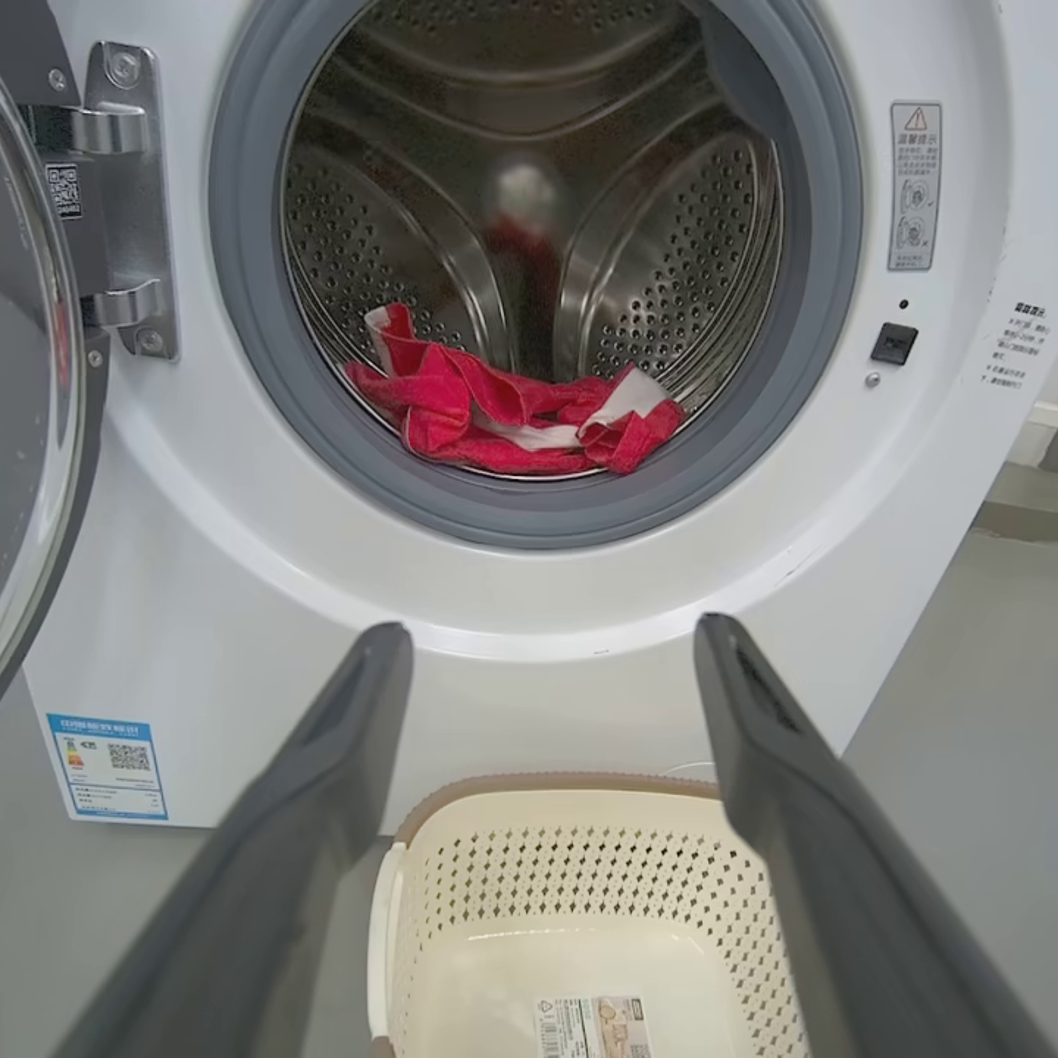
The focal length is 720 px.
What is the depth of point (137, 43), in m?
0.283
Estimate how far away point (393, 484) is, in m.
0.401
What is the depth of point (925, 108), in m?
0.328
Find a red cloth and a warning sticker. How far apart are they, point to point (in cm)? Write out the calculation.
Red cloth: at (492, 420), depth ≈ 47.4 cm
Warning sticker: at (917, 115), depth ≈ 32.9 cm
Offset in the image plane ≈ 24.6 cm
Depth offset = 47.4 − 32.9 = 14.5 cm
Total distance = √(offset in the image plane² + depth offset²) = √(24.6² + 14.5²) = 28.6 cm
